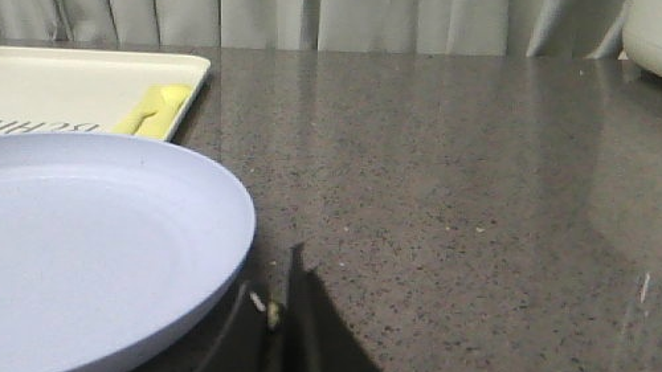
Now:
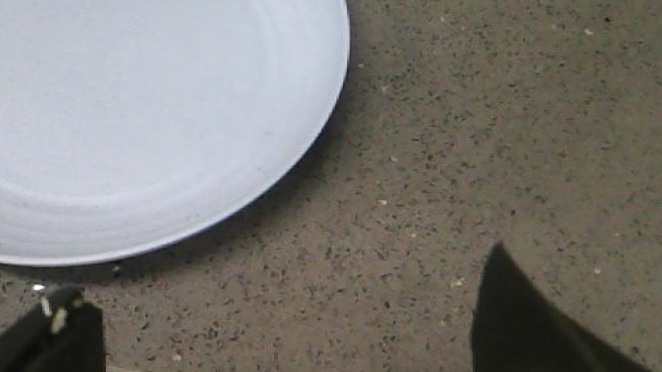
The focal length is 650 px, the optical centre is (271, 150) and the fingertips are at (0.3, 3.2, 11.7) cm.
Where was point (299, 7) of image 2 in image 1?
[211, 220]
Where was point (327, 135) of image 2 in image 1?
[229, 302]
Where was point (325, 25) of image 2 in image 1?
[233, 228]
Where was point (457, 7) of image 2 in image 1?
[357, 221]
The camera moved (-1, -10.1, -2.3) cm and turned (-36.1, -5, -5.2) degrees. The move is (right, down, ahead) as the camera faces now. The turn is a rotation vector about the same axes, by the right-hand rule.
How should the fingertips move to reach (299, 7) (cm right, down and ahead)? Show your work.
Match in image 1: (211, 220)
Lens distortion: small
Without the rotation = (211, 220) rotated by (36.1, 5, 5.2) degrees = (279, -228)
Parallax in y = -228 - 7 = -235 px
Pixels from centre = -228 - 150 = -378 px
Depth = (focal length * move down - pixels from centre * move ahead) / parallax = (650 * (-10.1) - (-378) * (-2.3)) / (-235) = (-6565 - 869.4) / (-235) = -7434.4 / (-235) = 31.6 cm
Right of the camera = (x - centre x) * depth / focal length = (299 - 271) * 31.6 / 650 = 1.4 cm
Down from the camera = (y - centre y) * depth / focal length = (7 - 150) * 31.6 / 650 = -7.0 cm
Offset = (right, down, depth) - fingertips = (1.4, -7.0, 31.6) - (0.3, 3.2, 11.7) = (1.1, -10.2, 19.9) cm
Is that point where the fingertips would close? no
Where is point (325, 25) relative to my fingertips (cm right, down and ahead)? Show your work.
Match in image 1: (233, 228)
Lens distortion: small
Without the rotation = (233, 228) rotated by (36.1, 5, 5.2) degrees = (304, -215)
Parallax in y = -215 - 25 = -240 px
Pixels from centre = -215 - 150 = -365 px
Depth = (focal length * move down - pixels from centre * move ahead) / parallax = (650 * (-10.1) - (-365) * (-2.3)) / (-240) = (-6565 - 839.5) / (-240) = -7404.5 / (-240) = 30.9 cm
Right of the camera = (x - centre x) * depth / focal length = (325 - 271) * 30.9 / 650 = 2.6 cm
Down from the camera = (y - centre y) * depth / focal length = (25 - 150) * 30.9 / 650 = -5.9 cm
Offset = (right, down, depth) - fingertips = (2.6, -5.9, 30.9) - (0.3, 3.2, 11.7) = (2.3, -9.1, 19.2) cm
Is that point where the fingertips would close? no
